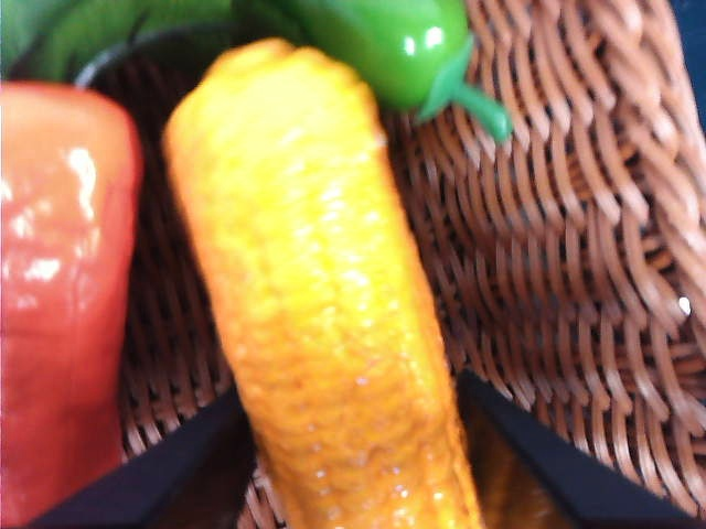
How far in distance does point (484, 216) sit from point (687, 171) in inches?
1.86

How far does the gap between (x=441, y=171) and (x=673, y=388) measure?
0.246 feet

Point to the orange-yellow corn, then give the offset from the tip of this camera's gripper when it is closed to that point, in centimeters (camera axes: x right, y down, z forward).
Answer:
(330, 309), offset (-0.6, -2.2, -3.6)

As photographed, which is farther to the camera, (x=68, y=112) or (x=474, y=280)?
(x=474, y=280)

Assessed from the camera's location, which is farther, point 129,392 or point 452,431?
point 129,392

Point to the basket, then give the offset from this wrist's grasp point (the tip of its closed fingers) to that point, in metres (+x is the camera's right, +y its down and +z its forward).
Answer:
[552, 276], offset (0.044, -0.027, -0.004)

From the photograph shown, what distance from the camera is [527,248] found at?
12.5 centimetres

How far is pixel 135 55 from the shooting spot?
10.9cm

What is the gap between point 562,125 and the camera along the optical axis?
0.11 metres

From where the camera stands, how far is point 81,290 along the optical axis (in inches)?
3.99

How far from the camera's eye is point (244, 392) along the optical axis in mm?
94

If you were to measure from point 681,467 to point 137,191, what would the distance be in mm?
129

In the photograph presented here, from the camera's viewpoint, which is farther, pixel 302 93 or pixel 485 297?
pixel 485 297

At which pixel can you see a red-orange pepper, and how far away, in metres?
(55, 276), 0.098 metres

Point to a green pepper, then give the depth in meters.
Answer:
[386, 39], 0.106 meters

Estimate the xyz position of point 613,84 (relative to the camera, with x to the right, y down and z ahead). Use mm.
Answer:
(49, -35, 97)

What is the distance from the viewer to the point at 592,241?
10.9 cm

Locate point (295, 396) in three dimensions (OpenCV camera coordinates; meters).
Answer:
(-0.012, 0.023, 0.089)

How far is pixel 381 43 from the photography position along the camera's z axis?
106 millimetres

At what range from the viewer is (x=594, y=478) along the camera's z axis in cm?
7.5

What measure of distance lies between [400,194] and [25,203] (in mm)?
88
